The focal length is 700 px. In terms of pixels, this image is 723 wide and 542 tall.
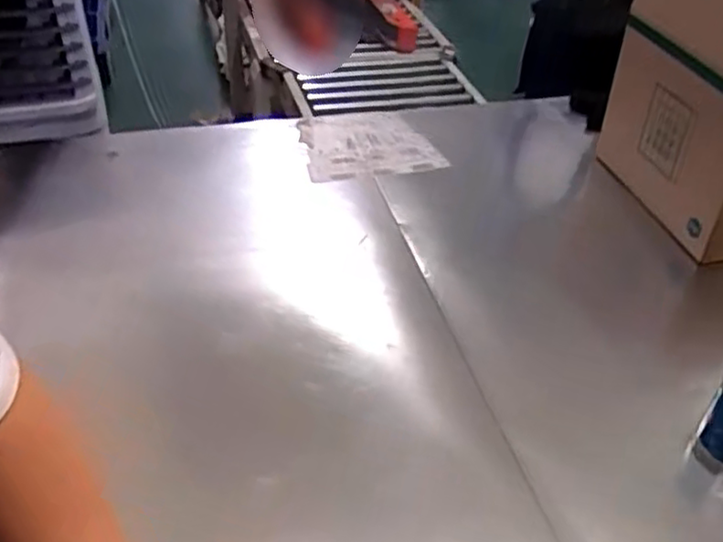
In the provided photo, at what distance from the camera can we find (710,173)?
3.952ft

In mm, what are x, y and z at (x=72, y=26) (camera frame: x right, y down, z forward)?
(-613, -519, 1546)

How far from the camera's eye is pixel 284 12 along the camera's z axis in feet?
7.610

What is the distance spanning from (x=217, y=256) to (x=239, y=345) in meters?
0.231

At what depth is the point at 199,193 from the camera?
137.8 centimetres

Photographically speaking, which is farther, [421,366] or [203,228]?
[203,228]

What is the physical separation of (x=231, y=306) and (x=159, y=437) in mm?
263

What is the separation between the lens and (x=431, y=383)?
3.346ft

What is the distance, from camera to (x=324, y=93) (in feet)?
6.706

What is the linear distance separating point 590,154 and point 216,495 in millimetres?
1079

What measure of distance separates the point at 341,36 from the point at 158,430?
1.400 m

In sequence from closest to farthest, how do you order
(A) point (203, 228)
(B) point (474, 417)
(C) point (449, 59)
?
(B) point (474, 417)
(A) point (203, 228)
(C) point (449, 59)

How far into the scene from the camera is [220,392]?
1086mm

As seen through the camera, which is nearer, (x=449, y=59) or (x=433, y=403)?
(x=433, y=403)

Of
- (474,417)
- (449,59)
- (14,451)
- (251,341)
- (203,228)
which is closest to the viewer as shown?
(14,451)

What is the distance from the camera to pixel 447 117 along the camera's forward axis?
1698mm

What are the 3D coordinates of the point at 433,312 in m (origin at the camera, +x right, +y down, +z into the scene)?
(0.116, 0.066, 1.112)

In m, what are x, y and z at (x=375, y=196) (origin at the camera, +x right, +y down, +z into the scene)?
(0.027, -0.139, 1.318)

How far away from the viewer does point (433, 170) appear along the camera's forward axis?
1.425 metres

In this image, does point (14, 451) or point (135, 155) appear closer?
point (14, 451)

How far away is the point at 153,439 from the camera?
103.7cm

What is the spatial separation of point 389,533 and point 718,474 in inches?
17.32

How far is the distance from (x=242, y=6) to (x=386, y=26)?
584 millimetres
